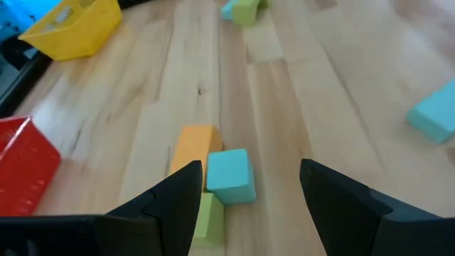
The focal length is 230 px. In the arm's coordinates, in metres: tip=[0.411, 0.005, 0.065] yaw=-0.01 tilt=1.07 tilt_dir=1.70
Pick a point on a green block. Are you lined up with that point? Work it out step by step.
Green block: pixel (209, 232)
Going straight down, the gripper lands at: (270, 221)
Gap right in the picture ≈ -0.036 m
Gap up in the picture ≈ -0.011 m
Picture right, in the arm's axes = (cos(yaw), sin(yaw)) = (cos(-0.01), sin(-0.01)) = (1.000, -0.010)
Picture up, in the arm's axes = (-sin(yaw), cos(yaw)) = (0.010, 1.000)
Move = gap right × picture right + gap up × picture up = -0.036 × (1.000, -0.010) + (-0.011) × (0.010, 1.000) = (-0.036, -0.011) m
Target = tip + move = (0.411, 0.005) + (-0.036, -0.011) = (0.375, -0.006) m
Length of the move = √((-0.036)² + (-0.011)²) = 0.038 m
Lined up (within 0.02 m)? 0.038 ≥ 0.02, so no
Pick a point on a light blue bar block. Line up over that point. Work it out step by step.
Light blue bar block: pixel (229, 166)
Going straight down, the gripper lands at: (270, 221)
Gap right in the picture ≈ -0.021 m
Gap up in the picture ≈ 0.030 m
Picture right, in the arm's axes = (cos(yaw), sin(yaw)) = (cos(-0.01), sin(-0.01)) = (1.000, -0.010)
Picture up, in the arm's axes = (-sin(yaw), cos(yaw)) = (0.010, 1.000)
Move = gap right × picture right + gap up × picture up = -0.021 × (1.000, -0.010) + 0.030 × (0.010, 1.000) = (-0.021, 0.030) m
Target = tip + move = (0.411, 0.005) + (-0.021, 0.030) = (0.390, 0.035) m
Length of the move = √((-0.021)² + 0.030²) = 0.037 m
Lined up before moving (within 0.02 m)? 0.037 ≥ 0.02, so no
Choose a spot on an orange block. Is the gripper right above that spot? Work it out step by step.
Orange block: pixel (200, 142)
Going straight down, the gripper lands at: (270, 221)
Gap right in the picture ≈ -0.046 m
Gap up in the picture ≈ 0.056 m
Picture right, in the arm's axes = (cos(yaw), sin(yaw)) = (cos(-0.01), sin(-0.01)) = (1.000, -0.010)
Picture up, in the arm's axes = (-sin(yaw), cos(yaw)) = (0.010, 1.000)
Move = gap right × picture right + gap up × picture up = -0.046 × (1.000, -0.010) + 0.056 × (0.010, 1.000) = (-0.045, 0.056) m
Target = tip + move = (0.411, 0.005) + (-0.045, 0.056) = (0.366, 0.061) m
Length of the move = √((-0.045)² + 0.056²) = 0.072 m
Lined up (within 0.02 m)? 0.072 ≥ 0.02, so no
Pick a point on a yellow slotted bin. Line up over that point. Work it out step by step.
Yellow slotted bin: pixel (72, 31)
Going straight down, the gripper lands at: (270, 221)
Gap right in the picture ≈ -0.268 m
Gap up in the picture ≈ 0.292 m
Picture right, in the arm's axes = (cos(yaw), sin(yaw)) = (cos(-0.01), sin(-0.01)) = (1.000, -0.010)
Picture up, in the arm's axes = (-sin(yaw), cos(yaw)) = (0.010, 1.000)
Move = gap right × picture right + gap up × picture up = -0.268 × (1.000, -0.010) + 0.292 × (0.010, 1.000) = (-0.265, 0.295) m
Target = tip + move = (0.411, 0.005) + (-0.265, 0.295) = (0.146, 0.300) m
Length of the move = √((-0.265)² + 0.295²) = 0.397 m
Lined up before moving (within 0.02 m)? 0.397 ≥ 0.02, so no
